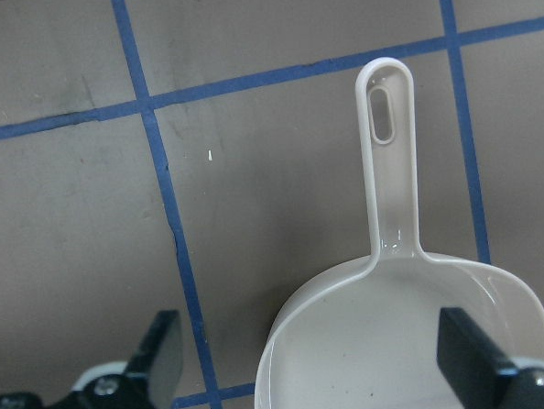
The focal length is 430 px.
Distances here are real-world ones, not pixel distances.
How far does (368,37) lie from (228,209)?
16.9 cm

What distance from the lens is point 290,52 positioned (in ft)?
1.060

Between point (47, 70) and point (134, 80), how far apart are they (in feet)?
0.211

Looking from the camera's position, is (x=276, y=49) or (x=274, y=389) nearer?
(x=276, y=49)

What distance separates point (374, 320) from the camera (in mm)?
344

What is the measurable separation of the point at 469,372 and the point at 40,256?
1.056ft

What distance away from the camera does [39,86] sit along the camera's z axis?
1.058 feet

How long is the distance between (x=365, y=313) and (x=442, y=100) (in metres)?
0.177

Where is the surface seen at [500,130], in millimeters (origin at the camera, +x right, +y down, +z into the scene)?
(178, -58, 332)

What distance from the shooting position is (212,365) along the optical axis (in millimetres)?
350

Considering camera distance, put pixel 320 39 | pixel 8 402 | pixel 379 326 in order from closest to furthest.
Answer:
pixel 8 402 → pixel 320 39 → pixel 379 326

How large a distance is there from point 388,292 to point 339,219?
0.235ft

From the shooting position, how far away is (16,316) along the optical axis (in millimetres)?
342

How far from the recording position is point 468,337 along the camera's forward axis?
0.119m

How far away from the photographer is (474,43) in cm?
32.4

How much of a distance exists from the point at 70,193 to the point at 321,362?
0.239 m

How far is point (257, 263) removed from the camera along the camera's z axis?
0.341 meters

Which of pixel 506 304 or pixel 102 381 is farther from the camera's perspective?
pixel 506 304

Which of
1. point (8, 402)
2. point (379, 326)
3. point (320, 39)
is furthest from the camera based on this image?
point (379, 326)

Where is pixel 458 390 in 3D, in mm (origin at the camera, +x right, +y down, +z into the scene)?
(55, 55, 126)

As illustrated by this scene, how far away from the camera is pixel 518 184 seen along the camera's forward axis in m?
0.337

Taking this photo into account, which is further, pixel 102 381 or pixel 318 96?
pixel 318 96

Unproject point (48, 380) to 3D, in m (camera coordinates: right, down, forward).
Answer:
(-0.182, 0.143, 0.348)
